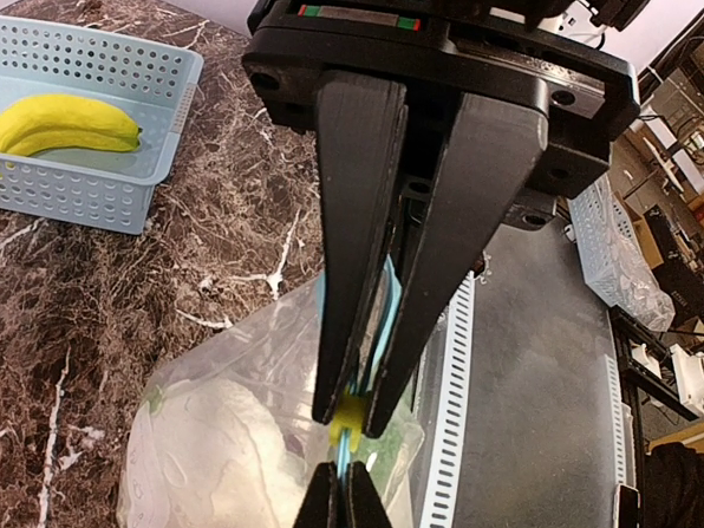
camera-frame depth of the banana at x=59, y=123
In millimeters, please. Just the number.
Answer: 287
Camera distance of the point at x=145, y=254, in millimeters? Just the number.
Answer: 326
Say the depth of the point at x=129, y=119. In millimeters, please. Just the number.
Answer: 326
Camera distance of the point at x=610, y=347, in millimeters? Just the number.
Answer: 635
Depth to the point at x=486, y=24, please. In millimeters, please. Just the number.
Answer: 79
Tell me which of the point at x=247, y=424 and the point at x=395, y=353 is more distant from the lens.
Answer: point at x=247, y=424
